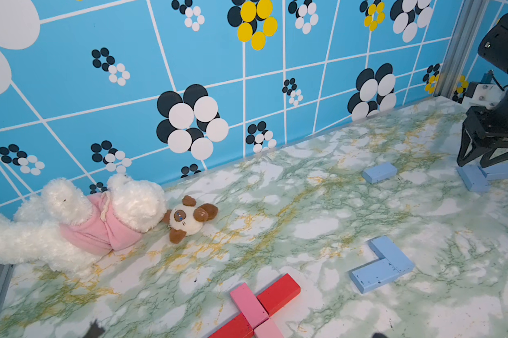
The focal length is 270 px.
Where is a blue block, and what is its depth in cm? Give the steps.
Position in the image: (382, 171)
Opposite edges: (364, 178), (395, 167)
Size in the image = √((395 − 364)² + (178 − 167)²) = 33 px
Actual size ≈ 6.7 cm
Depth = focal length × actual size ÷ size in the image = 270 × 6.7 ÷ 33 = 54.8 cm
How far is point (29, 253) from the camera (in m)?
0.425
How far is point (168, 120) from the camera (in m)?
0.602
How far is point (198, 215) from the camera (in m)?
0.510
